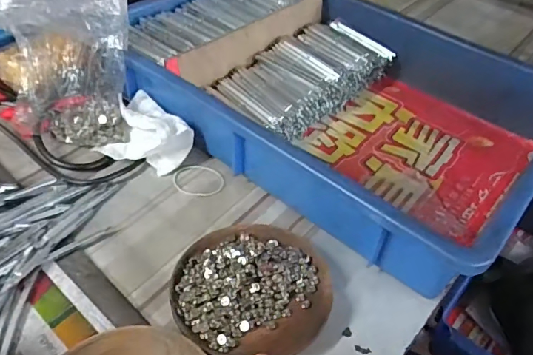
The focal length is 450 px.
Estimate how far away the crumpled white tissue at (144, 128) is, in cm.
42.8
